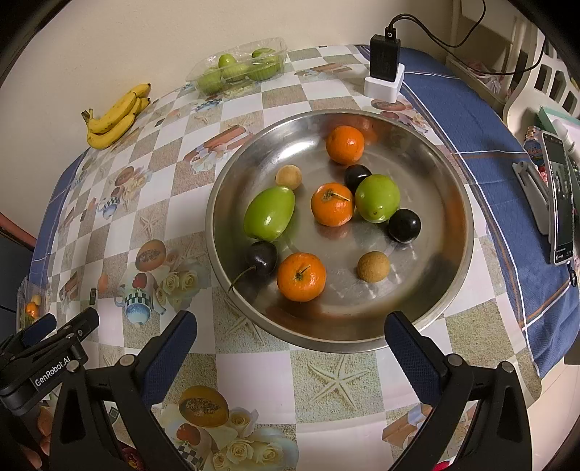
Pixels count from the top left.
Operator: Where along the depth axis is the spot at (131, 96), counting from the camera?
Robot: 13.2 inches
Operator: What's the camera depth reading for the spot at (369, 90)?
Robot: 9.7 inches
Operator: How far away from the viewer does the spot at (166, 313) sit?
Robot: 7.8 inches
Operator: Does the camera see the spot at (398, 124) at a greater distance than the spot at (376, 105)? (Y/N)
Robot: N
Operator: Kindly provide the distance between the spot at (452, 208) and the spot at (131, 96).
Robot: 25.4 inches
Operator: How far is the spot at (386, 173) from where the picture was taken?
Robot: 8.1 inches
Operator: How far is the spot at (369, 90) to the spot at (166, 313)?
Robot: 15.2 inches
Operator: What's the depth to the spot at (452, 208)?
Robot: 6.2 inches
